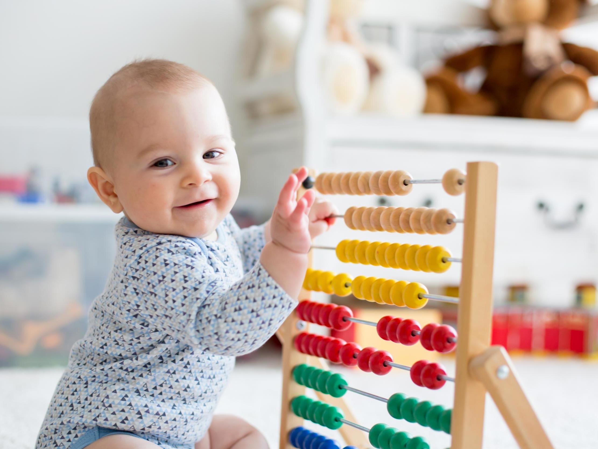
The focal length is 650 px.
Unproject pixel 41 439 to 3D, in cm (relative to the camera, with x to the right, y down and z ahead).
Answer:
(-31, 25, 77)

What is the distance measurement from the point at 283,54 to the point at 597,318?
122 centimetres

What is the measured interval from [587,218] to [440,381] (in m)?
1.29

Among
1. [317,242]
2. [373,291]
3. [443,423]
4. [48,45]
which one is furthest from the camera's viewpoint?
[48,45]

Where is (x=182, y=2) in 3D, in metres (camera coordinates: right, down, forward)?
(-0.37, -0.71, 2.08)

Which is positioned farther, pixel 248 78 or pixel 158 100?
pixel 248 78

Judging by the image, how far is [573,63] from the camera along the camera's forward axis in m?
2.06

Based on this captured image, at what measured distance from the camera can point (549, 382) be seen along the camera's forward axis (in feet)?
5.15

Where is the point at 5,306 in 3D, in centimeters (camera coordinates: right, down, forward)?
(-70, 20, 157)

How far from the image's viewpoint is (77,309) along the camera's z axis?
161 cm

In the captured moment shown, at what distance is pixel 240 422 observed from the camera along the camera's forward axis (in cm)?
91

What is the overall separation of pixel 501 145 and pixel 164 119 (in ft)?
4.14

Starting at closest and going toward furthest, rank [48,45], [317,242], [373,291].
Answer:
1. [373,291]
2. [317,242]
3. [48,45]

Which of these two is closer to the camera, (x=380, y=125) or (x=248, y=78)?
(x=380, y=125)

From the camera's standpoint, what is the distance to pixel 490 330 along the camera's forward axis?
2.18ft

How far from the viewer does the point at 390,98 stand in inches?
73.6

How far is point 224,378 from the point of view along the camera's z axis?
2.68 ft

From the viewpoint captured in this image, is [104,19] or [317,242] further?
[104,19]

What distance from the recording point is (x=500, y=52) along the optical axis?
207cm

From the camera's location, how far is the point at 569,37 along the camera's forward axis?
89.3 inches

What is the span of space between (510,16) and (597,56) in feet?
0.96

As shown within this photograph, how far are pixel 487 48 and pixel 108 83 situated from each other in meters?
1.66

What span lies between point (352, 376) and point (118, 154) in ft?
3.23
